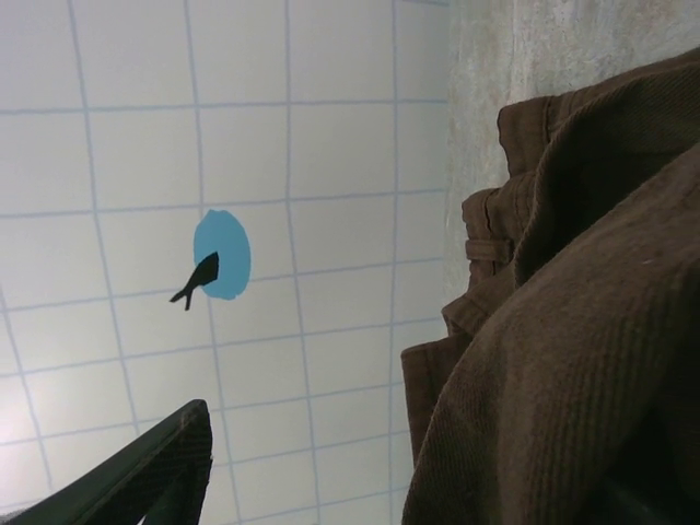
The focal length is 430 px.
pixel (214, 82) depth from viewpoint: 357 millimeters
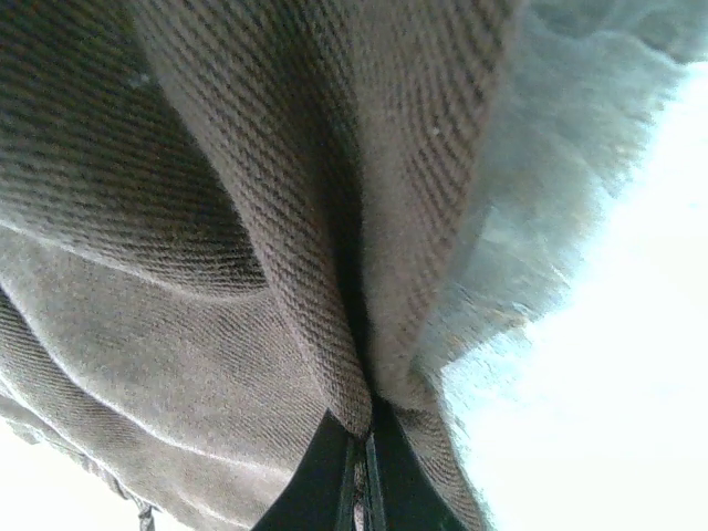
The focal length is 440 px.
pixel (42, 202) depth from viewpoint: 70 millimeters
